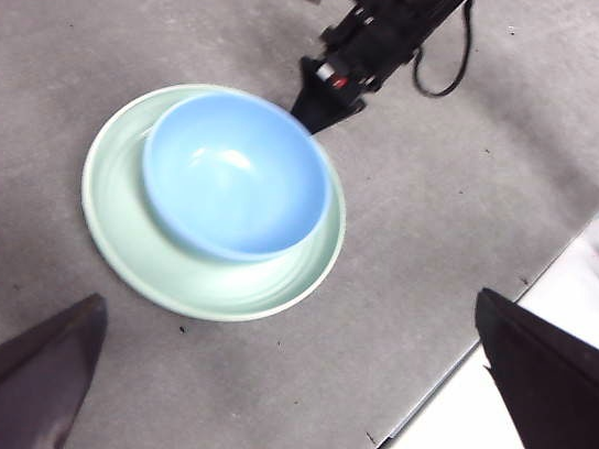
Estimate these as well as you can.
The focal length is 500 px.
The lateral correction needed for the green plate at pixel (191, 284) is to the left.
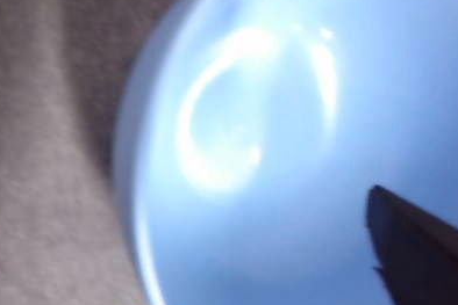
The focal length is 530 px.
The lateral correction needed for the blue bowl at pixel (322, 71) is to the right.
